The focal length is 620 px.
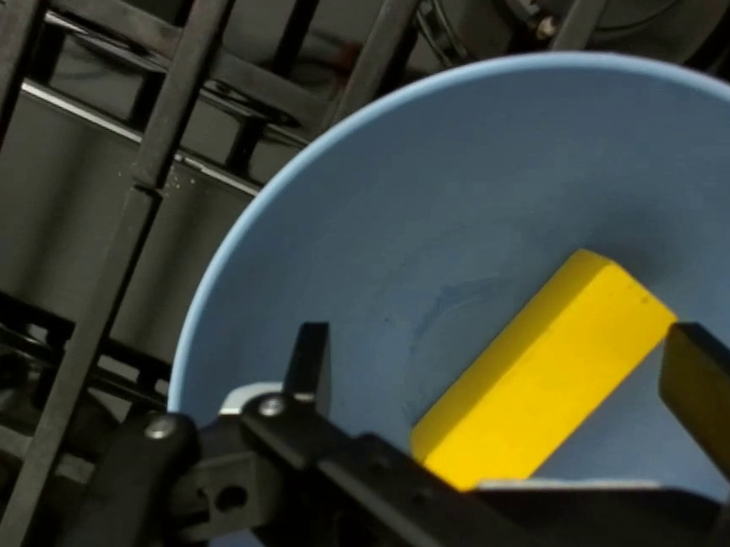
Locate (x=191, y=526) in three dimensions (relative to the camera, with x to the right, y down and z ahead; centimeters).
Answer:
(-3.1, 4.6, 11.3)

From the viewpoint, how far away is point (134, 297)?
0.250 metres

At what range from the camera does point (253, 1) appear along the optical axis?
0.769 ft

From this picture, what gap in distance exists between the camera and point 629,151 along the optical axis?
14.6cm

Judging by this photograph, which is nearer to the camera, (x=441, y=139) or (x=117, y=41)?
(x=441, y=139)

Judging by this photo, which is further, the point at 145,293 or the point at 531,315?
the point at 145,293

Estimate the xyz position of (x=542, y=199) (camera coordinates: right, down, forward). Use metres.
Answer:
(0.050, -0.021, 0.173)

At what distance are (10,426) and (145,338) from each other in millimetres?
55

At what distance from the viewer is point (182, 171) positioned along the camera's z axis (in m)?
0.238

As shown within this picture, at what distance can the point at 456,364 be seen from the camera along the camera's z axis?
0.203 meters

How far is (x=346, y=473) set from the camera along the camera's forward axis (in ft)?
0.293

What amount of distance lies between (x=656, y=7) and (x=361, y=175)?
148 millimetres

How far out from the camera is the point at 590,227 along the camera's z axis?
179mm

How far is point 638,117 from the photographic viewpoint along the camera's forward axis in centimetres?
13.4

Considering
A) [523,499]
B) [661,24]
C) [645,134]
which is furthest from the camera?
[661,24]

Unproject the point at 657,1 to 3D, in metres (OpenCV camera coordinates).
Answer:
(0.104, -0.097, 0.217)

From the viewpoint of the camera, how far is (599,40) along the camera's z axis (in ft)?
0.740

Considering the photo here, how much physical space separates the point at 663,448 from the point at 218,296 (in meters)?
0.147

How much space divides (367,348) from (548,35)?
136mm

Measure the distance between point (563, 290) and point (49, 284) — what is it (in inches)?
7.53

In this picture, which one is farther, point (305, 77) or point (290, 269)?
point (305, 77)

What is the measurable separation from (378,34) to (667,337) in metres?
0.117

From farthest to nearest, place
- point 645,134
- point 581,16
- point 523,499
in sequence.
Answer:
point 581,16
point 645,134
point 523,499
